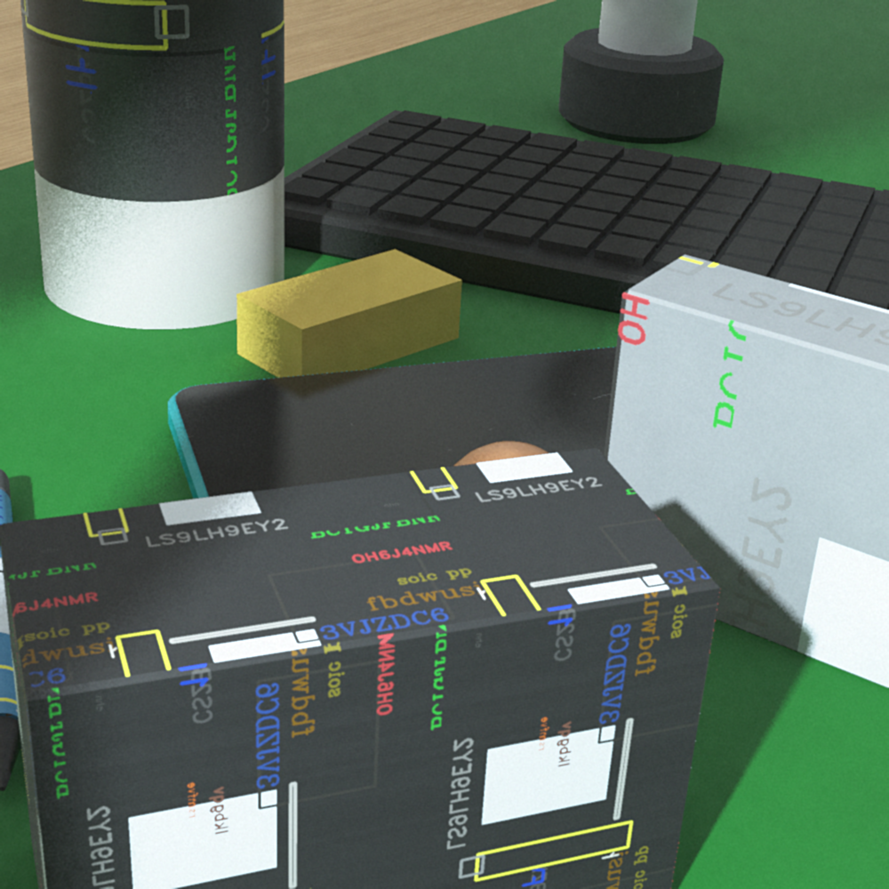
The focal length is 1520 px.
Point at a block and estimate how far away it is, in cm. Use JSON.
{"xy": [348, 316], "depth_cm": 42.5}
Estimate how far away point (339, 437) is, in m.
0.38
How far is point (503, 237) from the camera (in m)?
0.49
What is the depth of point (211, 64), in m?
0.42
